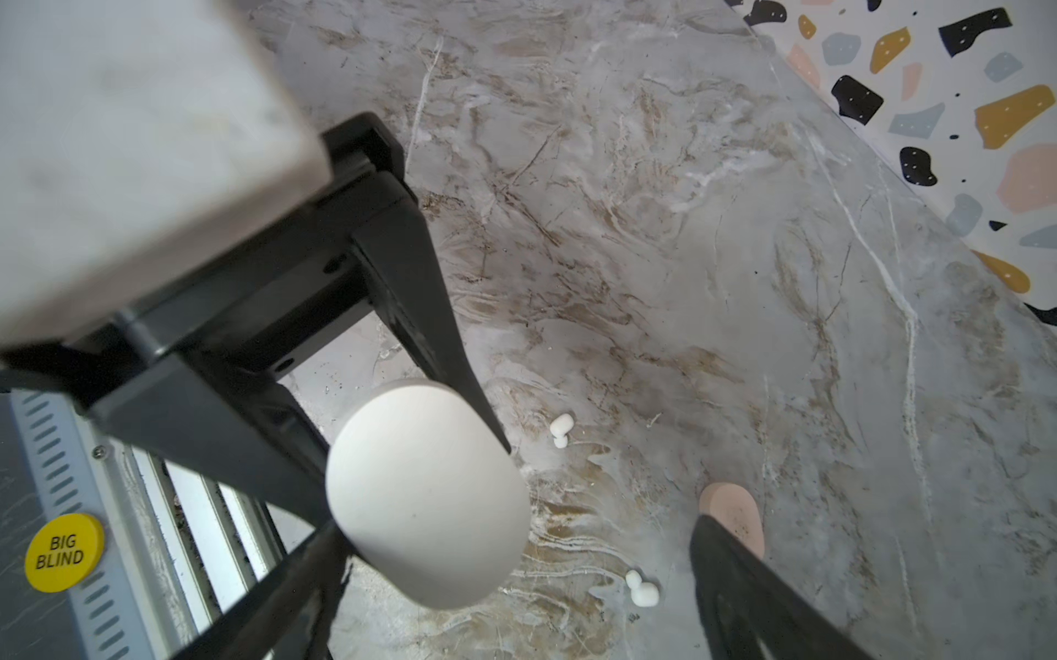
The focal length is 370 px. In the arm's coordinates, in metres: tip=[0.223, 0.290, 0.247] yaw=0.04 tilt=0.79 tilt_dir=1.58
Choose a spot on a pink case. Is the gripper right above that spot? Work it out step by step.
Pink case: pixel (735, 515)
Spot straight below the gripper: (516, 533)
Error right in the image: about 0.179 m
Error up in the image: about -0.022 m, after correcting for the viewing angle (in raw pixels, the point is above the landing spot)
Image right, in the arm's axes = (cos(yaw), sin(yaw)) = (cos(0.04), sin(0.04)) = (0.999, 0.040)
Image up, in the arm's axes = (-sin(yaw), cos(yaw)) = (-0.040, 0.999)
Move = error right * image right + error up * image up = 0.179 * (0.999, 0.040) + (-0.022) * (-0.040, 0.999) = (0.180, -0.015) m
Target = tip + move = (0.223, 0.290) + (0.180, -0.015) = (0.403, 0.275) m
Distance to move = sqrt(0.180^2 + (-0.015)^2) = 0.181 m
Lined up (within 0.02 m)? 0.181 >= 0.02, so no
